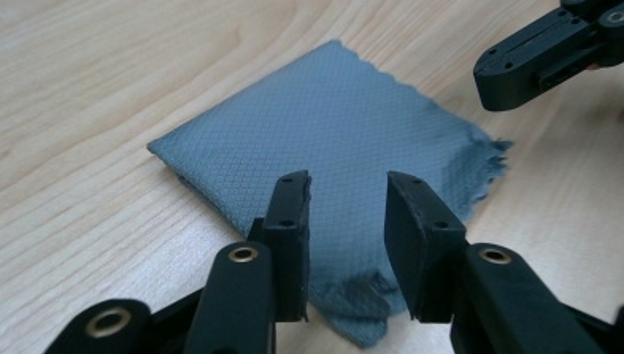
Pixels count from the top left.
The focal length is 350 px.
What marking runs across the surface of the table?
The table has a pale wood-grain pattern.
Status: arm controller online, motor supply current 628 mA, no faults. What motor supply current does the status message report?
The motor supply current is reported as 628 mA.
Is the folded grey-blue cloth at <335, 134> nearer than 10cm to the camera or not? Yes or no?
no
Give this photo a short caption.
Robot gripper above a folded cloth
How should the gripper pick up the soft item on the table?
Pinch a raised fold and lift gently
